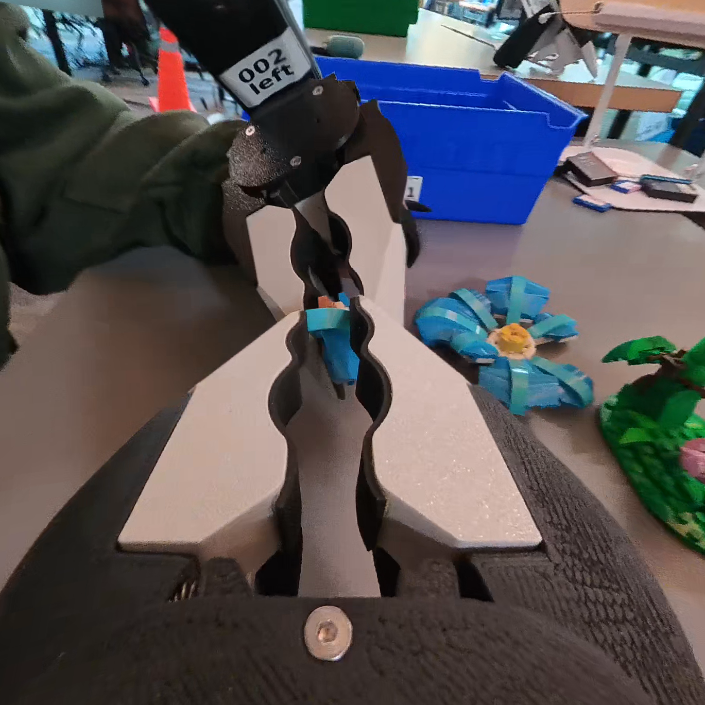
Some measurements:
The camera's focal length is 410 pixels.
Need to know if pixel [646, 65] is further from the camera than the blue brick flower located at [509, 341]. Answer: Yes.
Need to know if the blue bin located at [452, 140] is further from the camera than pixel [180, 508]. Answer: Yes.
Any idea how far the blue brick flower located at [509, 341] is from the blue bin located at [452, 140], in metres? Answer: Best guess: 0.205 metres.
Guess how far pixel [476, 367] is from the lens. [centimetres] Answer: About 26.2 centimetres.
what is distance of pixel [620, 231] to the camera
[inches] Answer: Estimated at 17.1 inches.
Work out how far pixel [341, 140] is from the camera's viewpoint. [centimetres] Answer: Its depth is about 18.8 centimetres.
